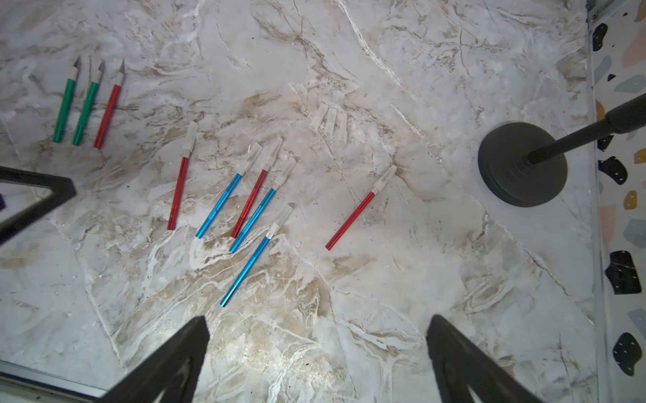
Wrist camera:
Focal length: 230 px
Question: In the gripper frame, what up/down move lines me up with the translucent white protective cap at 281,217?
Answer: down: 0.064 m

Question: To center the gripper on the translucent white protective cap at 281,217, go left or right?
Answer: left

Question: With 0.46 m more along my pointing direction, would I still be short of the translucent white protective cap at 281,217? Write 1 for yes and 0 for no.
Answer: 0

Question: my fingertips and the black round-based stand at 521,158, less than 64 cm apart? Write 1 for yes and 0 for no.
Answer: 1

